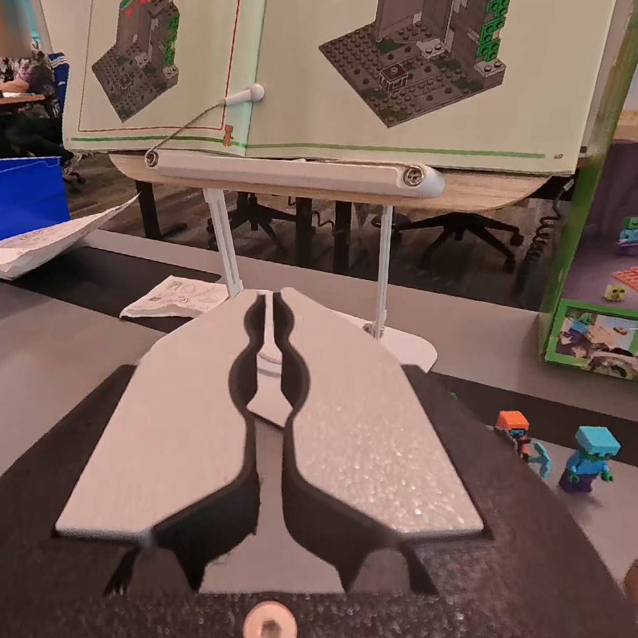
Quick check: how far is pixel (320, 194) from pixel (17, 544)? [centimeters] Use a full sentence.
A straight line from pixel (320, 194) to pixel (17, 544) would be 27.2 cm long.
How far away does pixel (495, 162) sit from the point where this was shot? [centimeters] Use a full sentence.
Along the camera's viewing axis, pixel (495, 162) is 25.5 cm out.
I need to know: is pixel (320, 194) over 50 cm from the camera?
Nope.
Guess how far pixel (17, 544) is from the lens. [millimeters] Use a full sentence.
Measured from the camera, pixel (17, 544) is 57 mm away.
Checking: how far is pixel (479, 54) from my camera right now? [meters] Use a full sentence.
In camera coordinates, pixel (479, 54) has a depth of 0.254 m.
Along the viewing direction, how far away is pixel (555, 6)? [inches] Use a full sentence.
In camera coordinates, pixel (555, 6) has a depth of 9.6 in.
